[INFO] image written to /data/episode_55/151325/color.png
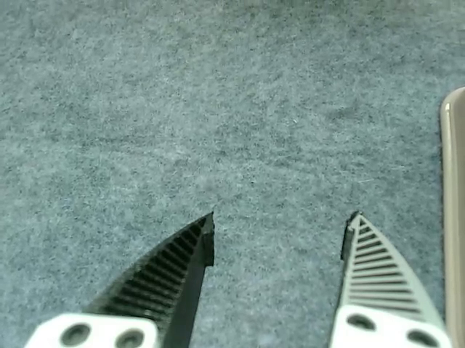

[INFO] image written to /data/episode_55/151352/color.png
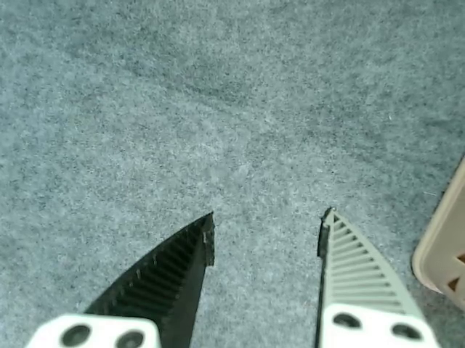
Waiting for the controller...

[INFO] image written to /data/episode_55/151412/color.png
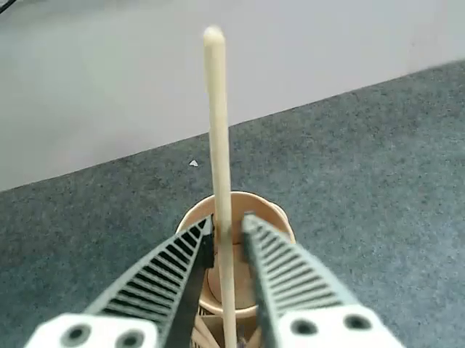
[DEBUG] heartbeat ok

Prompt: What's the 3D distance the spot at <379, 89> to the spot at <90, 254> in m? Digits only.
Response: 0.469

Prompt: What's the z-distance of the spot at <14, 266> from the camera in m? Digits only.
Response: 0.395

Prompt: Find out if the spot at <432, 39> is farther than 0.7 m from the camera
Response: No

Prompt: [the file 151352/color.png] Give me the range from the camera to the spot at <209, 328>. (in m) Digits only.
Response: 0.205

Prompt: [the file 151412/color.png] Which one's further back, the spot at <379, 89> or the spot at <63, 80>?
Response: spot at <379, 89>

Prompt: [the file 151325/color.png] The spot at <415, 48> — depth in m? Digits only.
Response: 0.191

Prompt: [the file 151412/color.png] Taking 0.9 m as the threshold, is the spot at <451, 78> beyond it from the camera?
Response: No

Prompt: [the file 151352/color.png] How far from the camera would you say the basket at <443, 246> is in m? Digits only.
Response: 0.183

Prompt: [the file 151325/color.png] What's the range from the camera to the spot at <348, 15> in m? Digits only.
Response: 0.205

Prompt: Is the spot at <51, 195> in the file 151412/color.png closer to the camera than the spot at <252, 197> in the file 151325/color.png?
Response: No

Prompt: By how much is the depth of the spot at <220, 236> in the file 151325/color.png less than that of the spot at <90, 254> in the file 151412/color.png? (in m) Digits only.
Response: 0.226

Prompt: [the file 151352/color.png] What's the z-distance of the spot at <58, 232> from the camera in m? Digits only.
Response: 0.203

